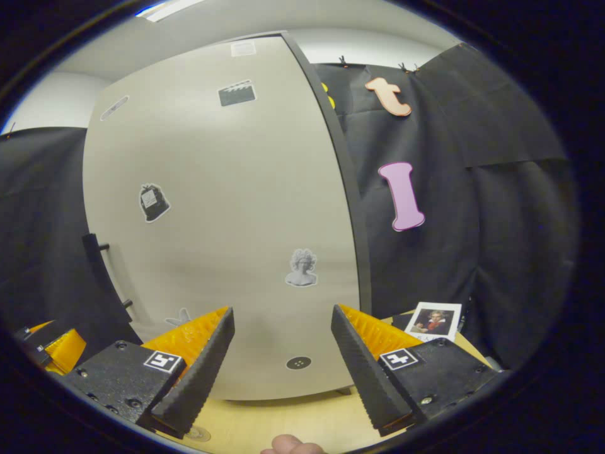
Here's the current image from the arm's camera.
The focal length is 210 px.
the surface at <291, 82> z distance from camera - 204 millimetres
the portrait seen at <432, 321> depth - 446 millimetres
the surface at <302, 166> camera distance - 214 millimetres
the surface at <328, 208> observed depth - 224 millimetres
measured depth of the surface at <276, 285> - 212 millimetres
distance from camera to the surface at <287, 232> - 216 millimetres
more remote of the surface at <418, 291> and the surface at <321, 208> - The surface at <418, 291>
